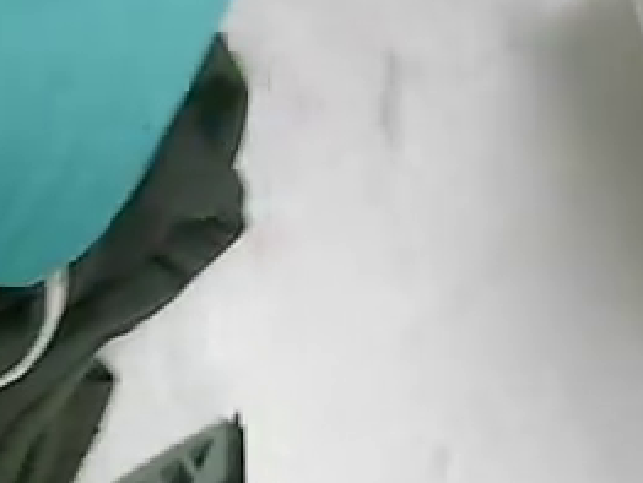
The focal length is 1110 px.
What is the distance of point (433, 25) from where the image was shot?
0.247 m

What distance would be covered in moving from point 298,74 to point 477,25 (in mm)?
41

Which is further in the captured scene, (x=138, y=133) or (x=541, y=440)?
(x=541, y=440)

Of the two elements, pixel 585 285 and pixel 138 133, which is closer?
pixel 138 133

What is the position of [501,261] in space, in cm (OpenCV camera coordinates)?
(4.1, 0.4, 25.2)

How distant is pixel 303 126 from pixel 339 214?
0.022 meters

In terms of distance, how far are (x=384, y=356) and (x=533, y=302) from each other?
3.7cm

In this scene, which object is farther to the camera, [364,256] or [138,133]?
[364,256]

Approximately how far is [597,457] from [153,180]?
0.119m

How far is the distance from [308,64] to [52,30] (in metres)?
0.067

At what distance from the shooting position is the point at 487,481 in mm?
259

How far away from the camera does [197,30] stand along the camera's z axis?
0.218 m

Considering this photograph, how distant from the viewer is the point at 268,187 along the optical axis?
0.256m

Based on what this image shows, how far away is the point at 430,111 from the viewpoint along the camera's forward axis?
249 millimetres

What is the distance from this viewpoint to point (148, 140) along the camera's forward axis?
0.209 metres

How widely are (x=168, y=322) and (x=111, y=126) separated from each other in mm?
71

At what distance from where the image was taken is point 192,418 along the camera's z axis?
26.6 cm

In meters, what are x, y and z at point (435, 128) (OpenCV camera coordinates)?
(0.026, -0.025, 0.250)

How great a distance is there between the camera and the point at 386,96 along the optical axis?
0.820 feet

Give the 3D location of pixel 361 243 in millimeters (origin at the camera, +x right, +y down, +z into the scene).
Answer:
(9, 1, 255)

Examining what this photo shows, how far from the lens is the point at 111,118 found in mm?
206
